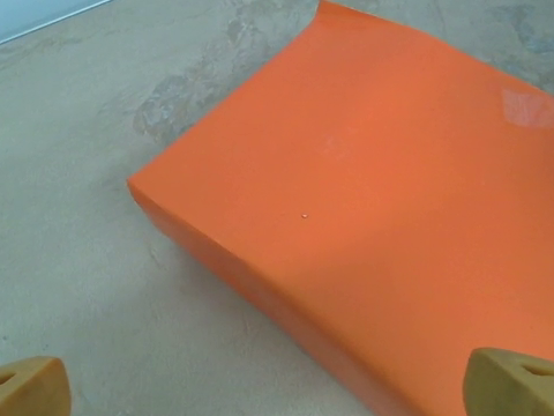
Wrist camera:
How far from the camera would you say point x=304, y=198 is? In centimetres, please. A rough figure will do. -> 18 centimetres from the camera.
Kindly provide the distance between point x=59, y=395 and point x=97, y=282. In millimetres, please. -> Approximately 165 millimetres.
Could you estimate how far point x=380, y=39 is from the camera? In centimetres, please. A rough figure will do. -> The depth is 22 centimetres.
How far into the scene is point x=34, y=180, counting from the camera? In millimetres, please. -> Its depth is about 284 millimetres.
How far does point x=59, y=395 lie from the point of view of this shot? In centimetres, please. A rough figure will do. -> About 9 centimetres.
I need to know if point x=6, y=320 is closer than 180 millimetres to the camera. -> No.
